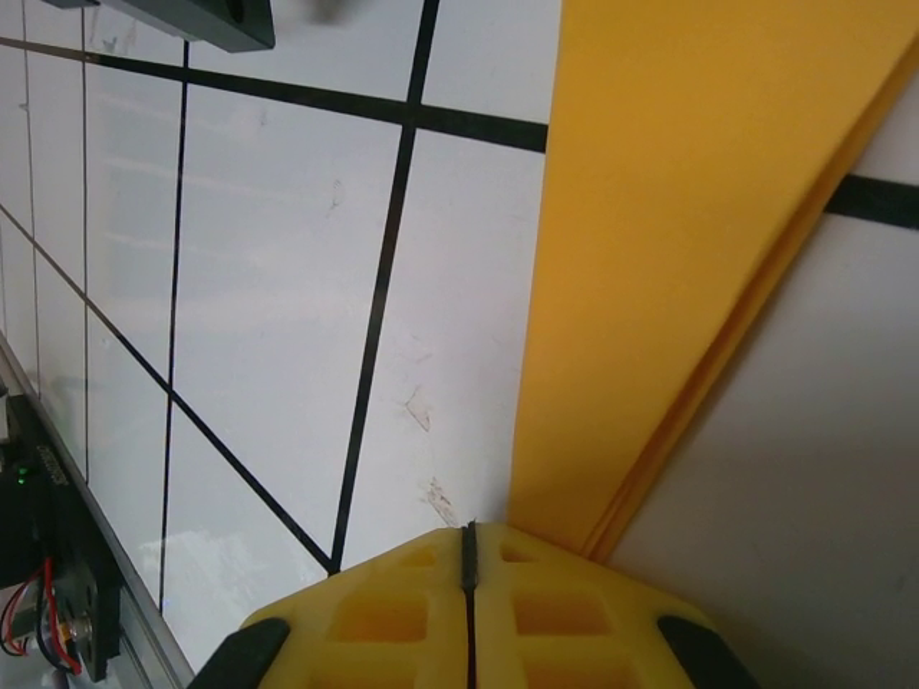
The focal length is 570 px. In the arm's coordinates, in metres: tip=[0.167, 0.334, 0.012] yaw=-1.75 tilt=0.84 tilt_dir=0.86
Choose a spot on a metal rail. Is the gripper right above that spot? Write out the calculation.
Metal rail: at (141, 632)
Going straight down, the gripper lands at: (491, 550)
Offset right in the image ≈ -0.205 m
Offset up in the image ≈ -0.098 m
Image right, in the arm's axes = (cos(yaw), sin(yaw)) = (cos(-1.75), sin(-1.75)) = (-0.178, -0.984)
Image up, in the arm's axes = (-sin(yaw), cos(yaw)) = (0.984, -0.178)
Move = offset right × image right + offset up × image up = -0.205 × (-0.178, -0.984) + (-0.098) × (0.984, -0.178) = (-0.060, 0.219) m
New position = tip + move = (0.167, 0.334) + (-0.060, 0.219) = (0.107, 0.553) m
Length of the move = √((-0.060)² + 0.219²) = 0.227 m
Lined up (within 0.02 m)? 0.227 ≥ 0.02, so no
